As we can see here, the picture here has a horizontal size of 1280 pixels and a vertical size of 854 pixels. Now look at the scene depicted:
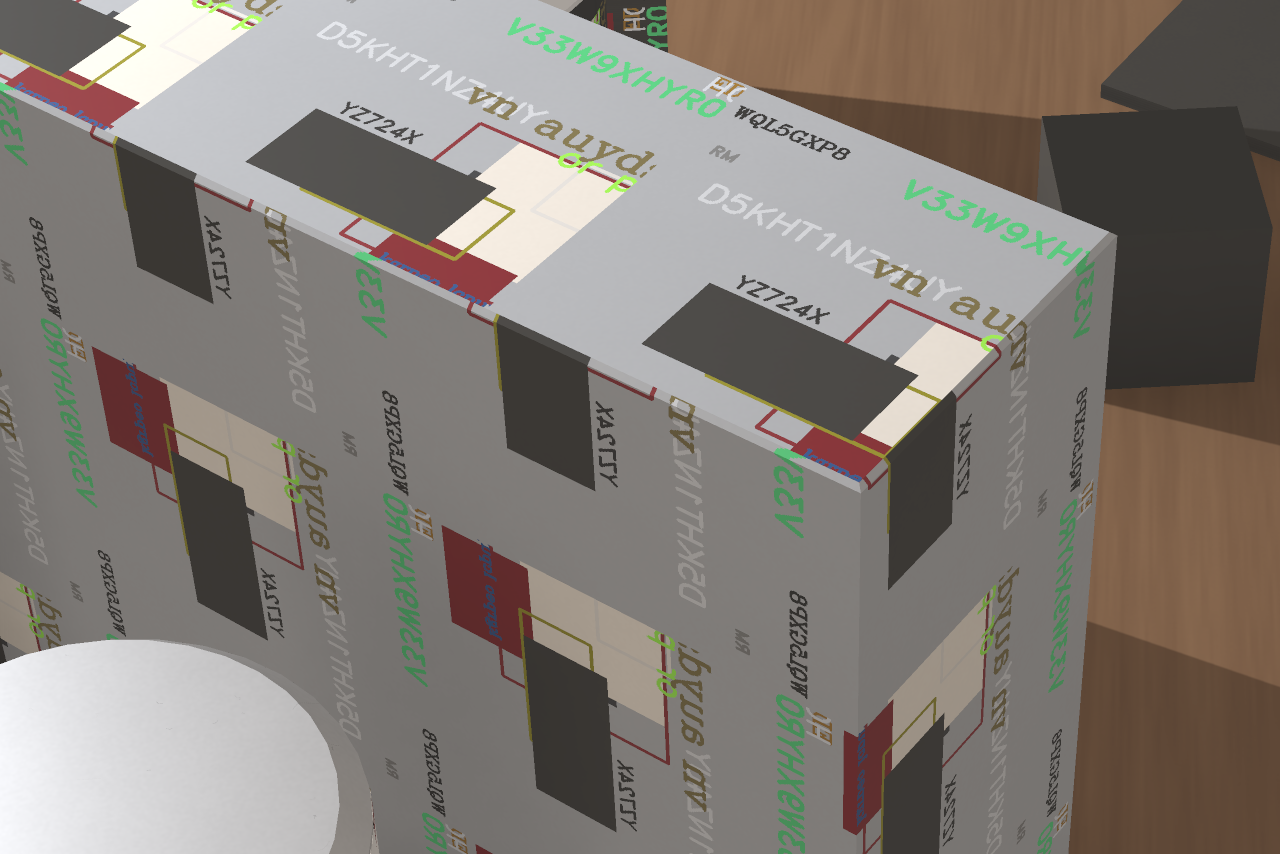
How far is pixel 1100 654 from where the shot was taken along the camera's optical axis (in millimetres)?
592

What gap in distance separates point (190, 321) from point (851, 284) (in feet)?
0.340

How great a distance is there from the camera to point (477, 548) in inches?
18.11

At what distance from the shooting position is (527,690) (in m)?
0.473

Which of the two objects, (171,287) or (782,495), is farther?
(171,287)

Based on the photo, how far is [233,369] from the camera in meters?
0.473

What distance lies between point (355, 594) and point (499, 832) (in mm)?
45

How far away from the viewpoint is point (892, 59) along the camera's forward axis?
2.403 feet

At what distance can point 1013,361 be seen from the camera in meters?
0.423

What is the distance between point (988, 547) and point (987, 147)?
0.914 feet

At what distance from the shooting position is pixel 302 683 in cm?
51.4

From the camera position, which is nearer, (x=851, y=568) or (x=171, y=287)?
(x=851, y=568)

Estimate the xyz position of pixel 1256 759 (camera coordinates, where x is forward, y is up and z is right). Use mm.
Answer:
(572, -59, 109)

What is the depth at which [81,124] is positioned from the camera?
46.2 cm

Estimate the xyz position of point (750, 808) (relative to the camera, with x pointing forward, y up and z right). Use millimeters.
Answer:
(454, -54, 15)

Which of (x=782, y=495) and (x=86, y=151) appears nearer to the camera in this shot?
(x=782, y=495)

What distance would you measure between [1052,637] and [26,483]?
0.567ft

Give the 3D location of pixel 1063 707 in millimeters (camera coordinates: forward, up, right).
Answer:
(491, -42, 64)

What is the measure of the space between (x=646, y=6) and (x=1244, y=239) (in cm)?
13.6

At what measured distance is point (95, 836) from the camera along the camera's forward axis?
16.64 inches

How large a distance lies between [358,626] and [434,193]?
0.079 m
